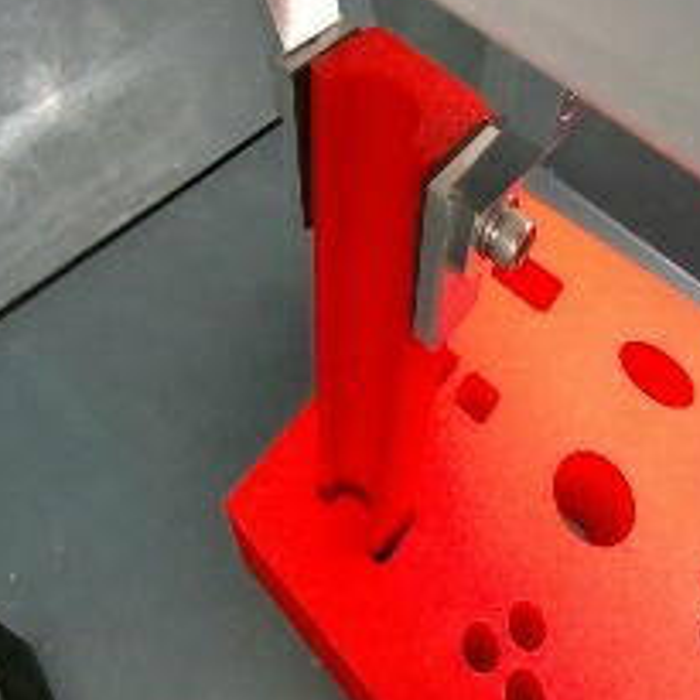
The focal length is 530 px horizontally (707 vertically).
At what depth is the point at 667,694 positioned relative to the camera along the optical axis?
0.198m

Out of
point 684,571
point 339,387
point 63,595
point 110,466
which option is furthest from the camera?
point 110,466

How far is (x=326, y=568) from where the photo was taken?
223mm

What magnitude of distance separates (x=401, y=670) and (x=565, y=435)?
114 mm

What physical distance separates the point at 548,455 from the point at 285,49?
0.591ft

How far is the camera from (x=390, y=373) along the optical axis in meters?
0.173

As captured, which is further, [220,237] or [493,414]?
[220,237]

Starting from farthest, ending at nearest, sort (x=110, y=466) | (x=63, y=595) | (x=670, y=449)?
(x=110, y=466), (x=63, y=595), (x=670, y=449)

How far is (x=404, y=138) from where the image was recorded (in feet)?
0.429

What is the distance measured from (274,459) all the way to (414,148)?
14.9 cm

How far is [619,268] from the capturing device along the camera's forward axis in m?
0.300

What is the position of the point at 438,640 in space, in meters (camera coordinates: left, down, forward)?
(-0.035, 0.086, 0.209)

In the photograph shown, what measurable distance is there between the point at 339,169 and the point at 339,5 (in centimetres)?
38.6

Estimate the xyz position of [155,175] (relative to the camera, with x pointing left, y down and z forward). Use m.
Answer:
(0.145, -0.097, 0.398)

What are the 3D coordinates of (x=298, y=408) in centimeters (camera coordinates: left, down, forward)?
(3.1, 2.6, 31.9)

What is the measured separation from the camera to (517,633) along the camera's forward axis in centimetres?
22.4

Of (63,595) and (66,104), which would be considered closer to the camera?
(63,595)

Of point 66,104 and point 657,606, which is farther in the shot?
point 66,104

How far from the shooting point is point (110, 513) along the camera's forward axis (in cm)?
28.9

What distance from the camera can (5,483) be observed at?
298 millimetres

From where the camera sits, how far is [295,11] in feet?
0.448

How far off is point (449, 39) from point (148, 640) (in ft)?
1.319

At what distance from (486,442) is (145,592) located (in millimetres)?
180
